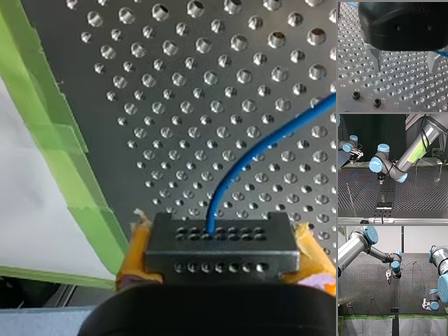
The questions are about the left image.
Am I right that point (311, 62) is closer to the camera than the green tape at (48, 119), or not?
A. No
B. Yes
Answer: B
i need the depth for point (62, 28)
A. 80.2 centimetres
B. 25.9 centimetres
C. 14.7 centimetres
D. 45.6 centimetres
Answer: B
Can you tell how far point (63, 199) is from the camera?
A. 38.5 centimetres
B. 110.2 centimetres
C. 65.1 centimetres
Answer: A
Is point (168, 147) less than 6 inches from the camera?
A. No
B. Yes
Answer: A
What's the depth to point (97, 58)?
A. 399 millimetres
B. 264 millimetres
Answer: B
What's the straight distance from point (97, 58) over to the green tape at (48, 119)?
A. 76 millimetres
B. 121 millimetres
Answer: A
